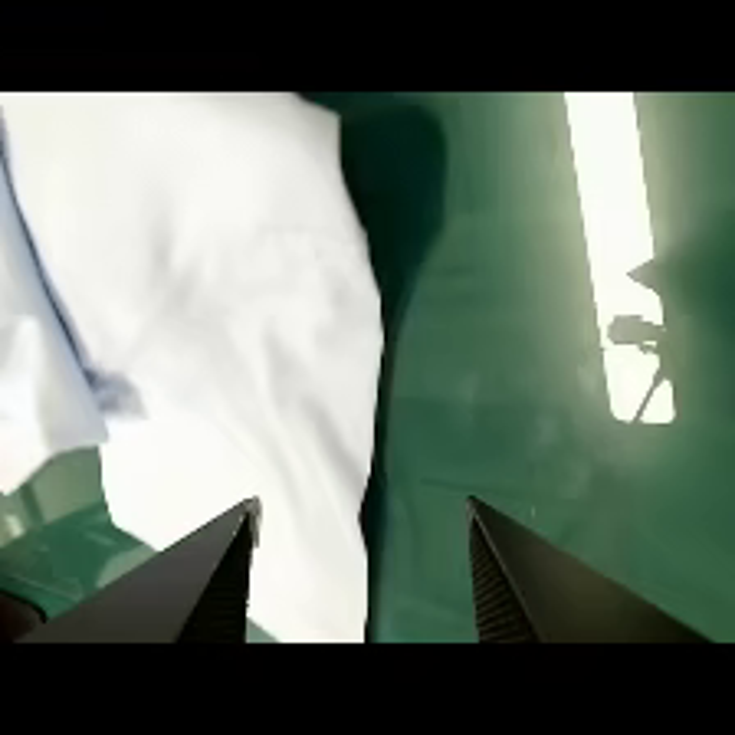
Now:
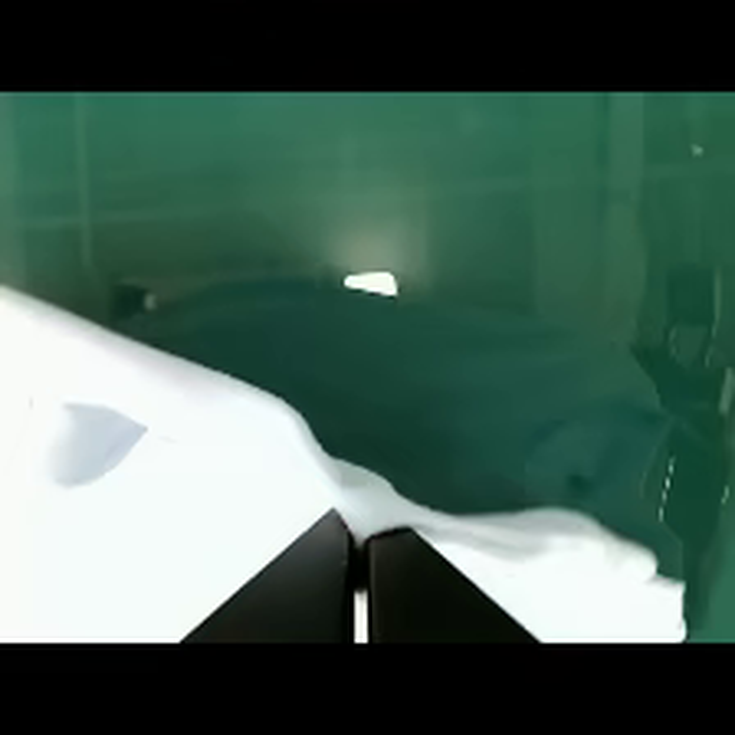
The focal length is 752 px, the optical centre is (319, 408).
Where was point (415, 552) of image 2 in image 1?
on the gripper
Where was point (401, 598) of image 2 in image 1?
on the gripper
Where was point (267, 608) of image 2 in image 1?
on the gripper
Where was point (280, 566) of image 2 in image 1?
on the gripper
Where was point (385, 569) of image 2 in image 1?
on the gripper
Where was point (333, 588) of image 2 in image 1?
on the gripper
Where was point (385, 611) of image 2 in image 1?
on the gripper
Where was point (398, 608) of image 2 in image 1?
on the gripper
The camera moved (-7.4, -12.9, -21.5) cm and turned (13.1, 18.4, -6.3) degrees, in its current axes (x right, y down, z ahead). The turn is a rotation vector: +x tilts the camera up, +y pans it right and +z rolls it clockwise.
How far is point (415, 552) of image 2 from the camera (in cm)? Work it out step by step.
Match in image 1: it moves with the camera, so can't triangulate
Depth by eye ≈ 13.3 cm
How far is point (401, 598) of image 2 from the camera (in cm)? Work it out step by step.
Match in image 1: it moves with the camera, so can't triangulate
Depth by eye ≈ 11.7 cm
